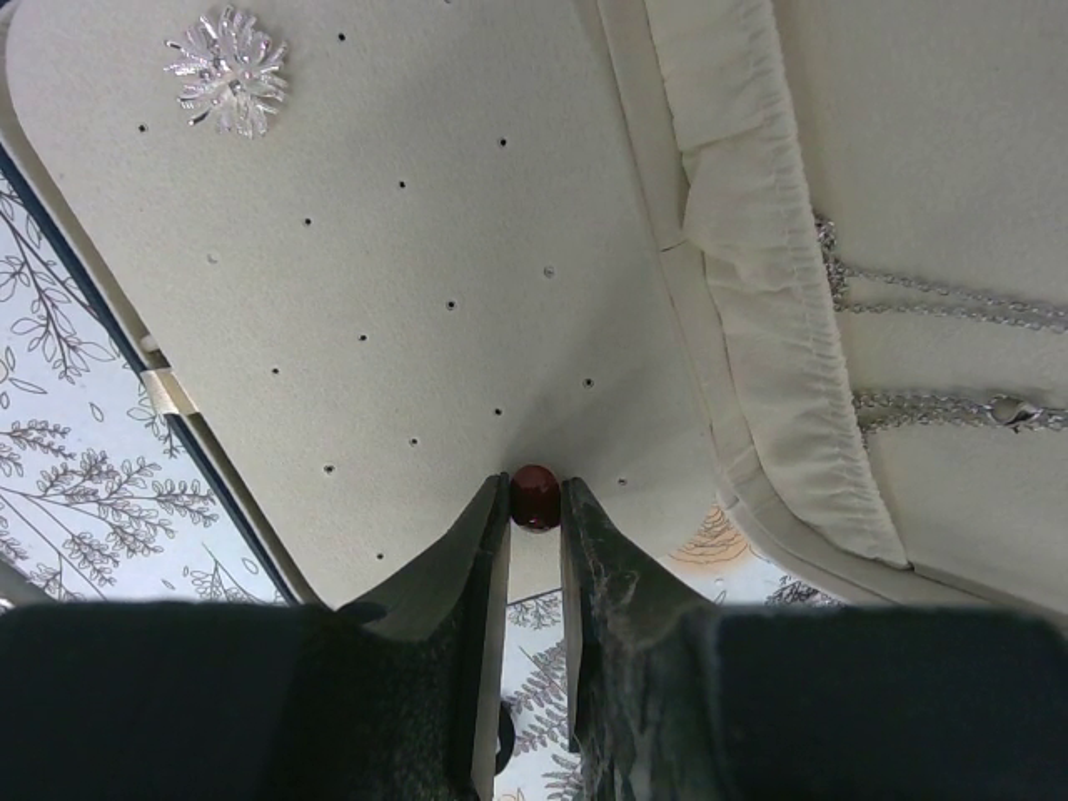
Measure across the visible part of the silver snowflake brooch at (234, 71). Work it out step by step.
Actual span ≈ 2.0 cm
Opposite edges: (166, 71), (281, 71)
Span in pixels = 281 - 166 = 115 px
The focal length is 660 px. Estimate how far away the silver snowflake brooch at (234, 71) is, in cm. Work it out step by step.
Depth = focal length × actual span / span in pixels = 660 × 2.0 / 115 = 11.5 cm
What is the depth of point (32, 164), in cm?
12.2
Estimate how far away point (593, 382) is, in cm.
14.0
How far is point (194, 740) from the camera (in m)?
0.030
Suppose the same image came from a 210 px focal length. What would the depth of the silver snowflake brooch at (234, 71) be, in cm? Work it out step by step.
Depth = focal length × actual span / span in pixels = 210 × 2.0 / 115 = 3.7 cm
